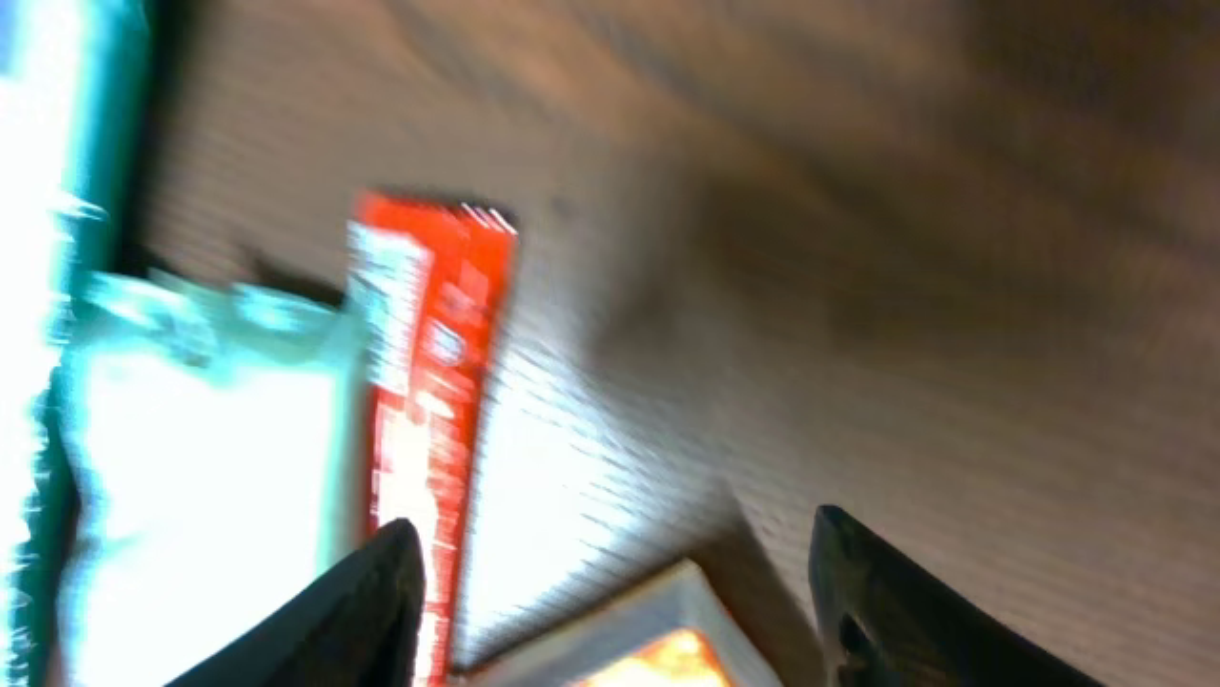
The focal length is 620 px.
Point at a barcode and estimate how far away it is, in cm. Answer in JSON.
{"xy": [391, 260], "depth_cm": 13.2}
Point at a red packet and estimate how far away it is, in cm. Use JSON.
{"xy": [433, 247], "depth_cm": 13.1}
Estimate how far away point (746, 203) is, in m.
0.125
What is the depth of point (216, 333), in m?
0.129
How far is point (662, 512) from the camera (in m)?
0.139
